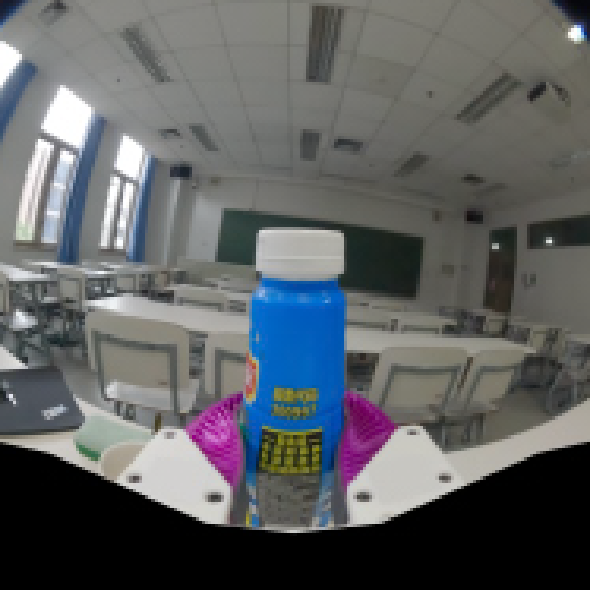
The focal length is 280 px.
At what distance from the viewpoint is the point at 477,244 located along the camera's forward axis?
594.6 cm

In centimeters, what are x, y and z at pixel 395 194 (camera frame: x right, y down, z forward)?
(239.5, -236.5, 592.1)

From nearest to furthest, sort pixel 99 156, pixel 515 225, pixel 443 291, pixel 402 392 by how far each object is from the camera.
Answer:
pixel 402 392 → pixel 99 156 → pixel 515 225 → pixel 443 291

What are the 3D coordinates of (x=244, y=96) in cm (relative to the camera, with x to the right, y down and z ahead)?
(-60.4, -236.3, 262.9)

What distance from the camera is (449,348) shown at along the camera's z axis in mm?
1015

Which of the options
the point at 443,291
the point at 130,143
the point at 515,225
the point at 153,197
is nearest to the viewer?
the point at 130,143

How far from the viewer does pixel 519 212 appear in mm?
4357

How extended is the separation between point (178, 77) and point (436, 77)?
271.4 cm

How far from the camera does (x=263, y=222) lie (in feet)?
20.091

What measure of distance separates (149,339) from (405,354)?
3.195ft

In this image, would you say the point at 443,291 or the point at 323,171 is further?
the point at 443,291

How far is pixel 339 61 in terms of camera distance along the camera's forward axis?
1837 millimetres

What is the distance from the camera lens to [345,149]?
4033mm

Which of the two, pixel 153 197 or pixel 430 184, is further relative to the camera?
pixel 153 197

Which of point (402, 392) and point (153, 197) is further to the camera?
point (153, 197)

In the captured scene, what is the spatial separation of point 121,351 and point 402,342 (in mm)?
1253

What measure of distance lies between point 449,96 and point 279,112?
7.029ft

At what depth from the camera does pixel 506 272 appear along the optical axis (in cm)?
487.8

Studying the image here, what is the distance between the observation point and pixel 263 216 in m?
6.114

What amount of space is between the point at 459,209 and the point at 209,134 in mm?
6107

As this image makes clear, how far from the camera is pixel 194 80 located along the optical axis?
2221mm

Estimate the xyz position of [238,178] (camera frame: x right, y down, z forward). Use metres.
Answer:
(-1.353, -2.768, 6.073)

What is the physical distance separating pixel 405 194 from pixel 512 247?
289.8cm
